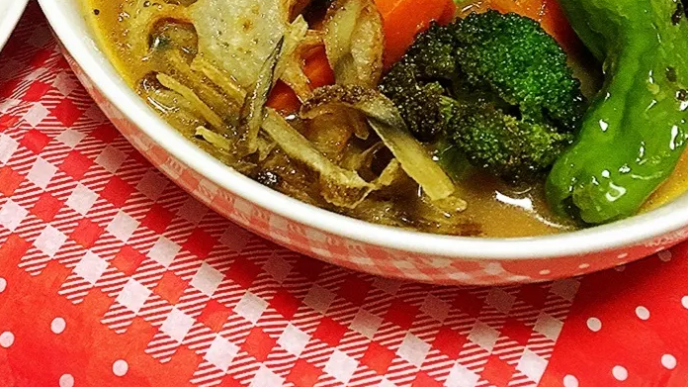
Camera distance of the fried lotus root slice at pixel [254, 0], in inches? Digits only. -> 12.6
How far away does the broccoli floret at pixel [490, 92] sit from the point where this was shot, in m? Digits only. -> 0.312
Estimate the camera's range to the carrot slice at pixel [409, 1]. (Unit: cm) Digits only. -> 32.5
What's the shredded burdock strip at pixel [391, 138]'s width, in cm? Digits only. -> 0.6
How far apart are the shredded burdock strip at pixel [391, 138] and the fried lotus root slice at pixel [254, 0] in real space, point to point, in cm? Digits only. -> 4.2
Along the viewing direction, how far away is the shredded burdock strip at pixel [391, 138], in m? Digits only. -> 0.306
